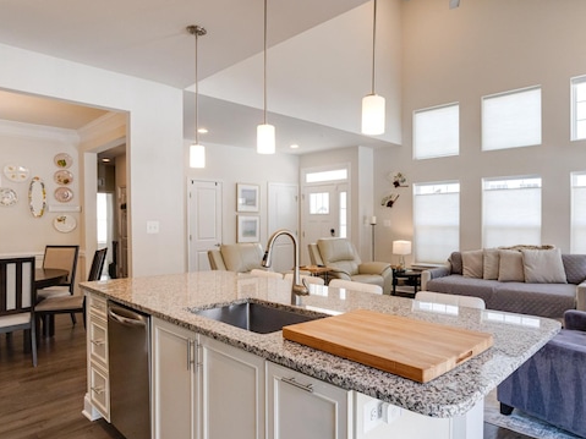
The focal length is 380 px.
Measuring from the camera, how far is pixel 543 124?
17.4ft

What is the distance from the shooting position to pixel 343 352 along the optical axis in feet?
3.82

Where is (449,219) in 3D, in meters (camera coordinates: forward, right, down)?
(6.45, 2.77, 0.00)

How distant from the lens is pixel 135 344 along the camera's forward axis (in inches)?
81.5

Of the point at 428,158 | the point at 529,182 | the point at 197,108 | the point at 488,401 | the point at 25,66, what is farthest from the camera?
the point at 428,158

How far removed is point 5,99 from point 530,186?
694cm

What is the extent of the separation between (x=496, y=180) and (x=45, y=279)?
6159mm

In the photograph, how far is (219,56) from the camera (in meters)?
3.28

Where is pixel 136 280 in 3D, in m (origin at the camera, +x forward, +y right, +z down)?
(2.86, -1.10, 0.44)

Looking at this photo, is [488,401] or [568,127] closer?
[488,401]

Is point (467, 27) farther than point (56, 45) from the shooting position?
Yes

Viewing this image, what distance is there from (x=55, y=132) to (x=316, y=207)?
178 inches

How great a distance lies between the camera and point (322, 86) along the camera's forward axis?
5.73 meters

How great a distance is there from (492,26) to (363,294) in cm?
585

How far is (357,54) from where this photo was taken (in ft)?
20.9

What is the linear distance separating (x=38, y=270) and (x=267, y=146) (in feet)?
11.8

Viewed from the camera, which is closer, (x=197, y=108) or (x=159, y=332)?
(x=159, y=332)

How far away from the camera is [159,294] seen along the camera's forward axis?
2.32 metres

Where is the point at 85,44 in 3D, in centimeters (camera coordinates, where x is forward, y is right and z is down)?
(315, -161, -138)

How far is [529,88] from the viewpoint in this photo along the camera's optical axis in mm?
5449

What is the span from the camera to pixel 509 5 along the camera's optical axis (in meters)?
5.63

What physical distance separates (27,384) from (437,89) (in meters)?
6.77

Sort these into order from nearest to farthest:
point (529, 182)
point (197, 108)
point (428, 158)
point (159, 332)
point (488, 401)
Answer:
point (159, 332)
point (488, 401)
point (197, 108)
point (529, 182)
point (428, 158)
